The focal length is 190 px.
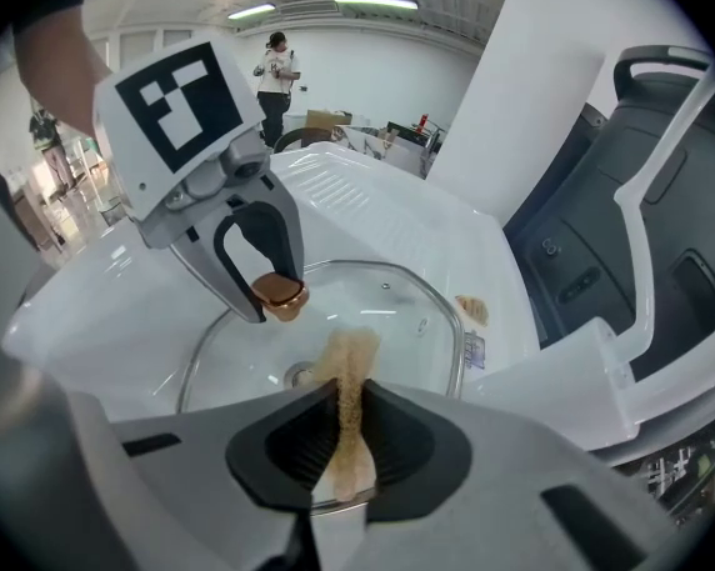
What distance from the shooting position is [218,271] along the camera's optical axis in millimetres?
117

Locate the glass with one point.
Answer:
[415,307]

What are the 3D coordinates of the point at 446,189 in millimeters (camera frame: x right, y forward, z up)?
(251, 465, 270)

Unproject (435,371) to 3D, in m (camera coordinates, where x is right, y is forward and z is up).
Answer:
(0.066, 0.143, -0.073)

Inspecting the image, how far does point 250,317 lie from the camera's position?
146 mm

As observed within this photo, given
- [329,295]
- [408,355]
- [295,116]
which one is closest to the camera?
[408,355]

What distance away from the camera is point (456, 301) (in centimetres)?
20.5

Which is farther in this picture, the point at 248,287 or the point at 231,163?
the point at 248,287

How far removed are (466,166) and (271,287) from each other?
52.5 cm

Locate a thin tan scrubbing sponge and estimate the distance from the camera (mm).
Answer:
[350, 374], 101 mm

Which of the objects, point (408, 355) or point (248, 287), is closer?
point (248, 287)

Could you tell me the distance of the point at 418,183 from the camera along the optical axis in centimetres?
41.0

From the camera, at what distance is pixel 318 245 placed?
0.32 metres

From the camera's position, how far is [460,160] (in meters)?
0.40

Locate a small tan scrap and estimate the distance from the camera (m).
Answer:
[470,307], 0.203 m

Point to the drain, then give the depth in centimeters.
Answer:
(301,376), 26.3 centimeters

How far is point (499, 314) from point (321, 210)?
1.052ft

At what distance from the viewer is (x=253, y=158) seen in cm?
9.3

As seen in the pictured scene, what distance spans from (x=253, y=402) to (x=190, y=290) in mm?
309

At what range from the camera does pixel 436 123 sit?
8.902ft

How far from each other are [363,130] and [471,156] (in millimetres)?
753
